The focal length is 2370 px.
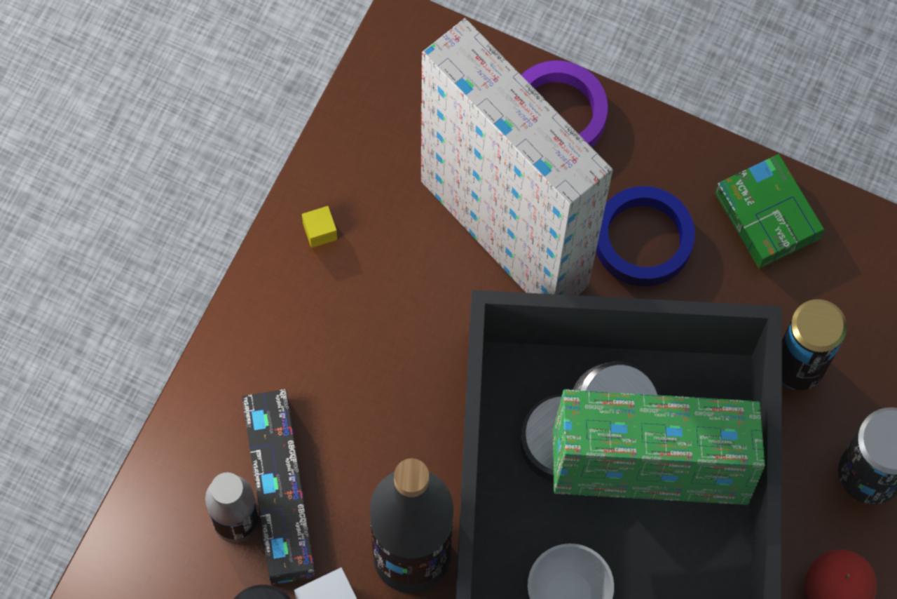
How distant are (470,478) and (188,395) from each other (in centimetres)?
32.6

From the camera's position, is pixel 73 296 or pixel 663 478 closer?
pixel 663 478

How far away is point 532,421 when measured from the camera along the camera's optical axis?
2333 mm

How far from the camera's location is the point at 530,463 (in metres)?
2.334

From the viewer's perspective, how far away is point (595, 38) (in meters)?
3.352

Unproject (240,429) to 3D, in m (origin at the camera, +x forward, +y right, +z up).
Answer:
(2.366, -0.208, -0.130)

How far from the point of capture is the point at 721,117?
3315 mm

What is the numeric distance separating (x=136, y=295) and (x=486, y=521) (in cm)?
101.9

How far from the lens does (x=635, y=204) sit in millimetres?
2445

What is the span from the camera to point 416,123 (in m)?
2.479

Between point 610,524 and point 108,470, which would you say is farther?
point 108,470

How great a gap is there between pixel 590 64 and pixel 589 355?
1.024 metres

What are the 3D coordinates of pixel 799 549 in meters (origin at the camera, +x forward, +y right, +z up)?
(2.333, 0.345, -0.246)

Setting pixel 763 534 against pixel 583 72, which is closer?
pixel 763 534

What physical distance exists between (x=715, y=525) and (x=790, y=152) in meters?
1.073

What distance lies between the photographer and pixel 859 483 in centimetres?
230.1

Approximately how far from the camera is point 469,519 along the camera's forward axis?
221.5 centimetres

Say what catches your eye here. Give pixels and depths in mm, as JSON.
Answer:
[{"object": "box", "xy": [657, 447], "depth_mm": 2200}]
